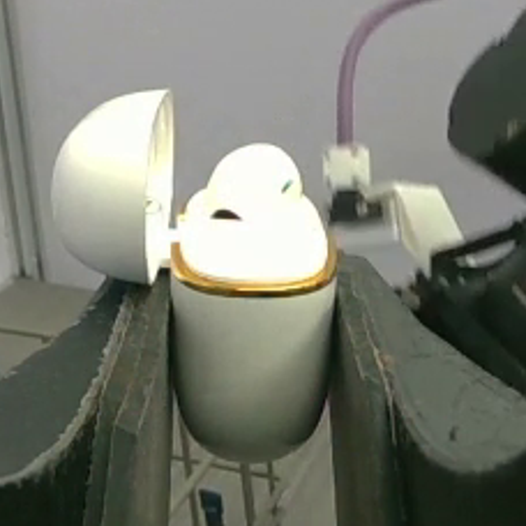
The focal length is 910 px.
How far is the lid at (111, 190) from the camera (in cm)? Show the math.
Physical span: about 2.3 cm
Edges: (109, 274), (115, 99)
Apparent span = sqrt((115 - 109)^2 + (274 - 99)^2) = 175 px
Depth = focal length * physical span / apparent span = 910 * 2.3 / 175 = 12.0 cm
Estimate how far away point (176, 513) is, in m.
0.613
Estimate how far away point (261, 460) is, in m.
0.124
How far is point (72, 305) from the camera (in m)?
0.939
